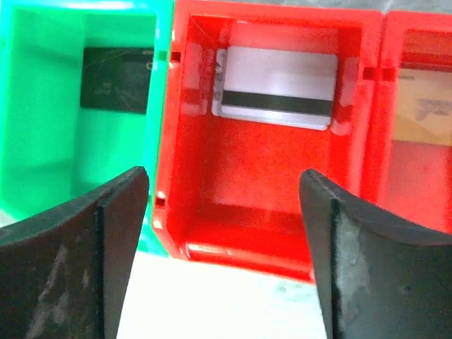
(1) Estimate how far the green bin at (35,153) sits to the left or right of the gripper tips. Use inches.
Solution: left by 5.9 in
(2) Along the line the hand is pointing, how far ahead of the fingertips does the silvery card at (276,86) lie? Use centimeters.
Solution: 11.6 cm
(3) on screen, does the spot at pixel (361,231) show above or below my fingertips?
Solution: below
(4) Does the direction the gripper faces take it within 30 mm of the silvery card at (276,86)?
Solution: nope
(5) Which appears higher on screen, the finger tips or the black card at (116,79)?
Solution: the black card at (116,79)
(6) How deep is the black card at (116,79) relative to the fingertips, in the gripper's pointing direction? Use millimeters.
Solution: 138 mm
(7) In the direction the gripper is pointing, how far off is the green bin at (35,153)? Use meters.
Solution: 0.065 m
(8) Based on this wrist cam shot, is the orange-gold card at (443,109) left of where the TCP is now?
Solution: nope
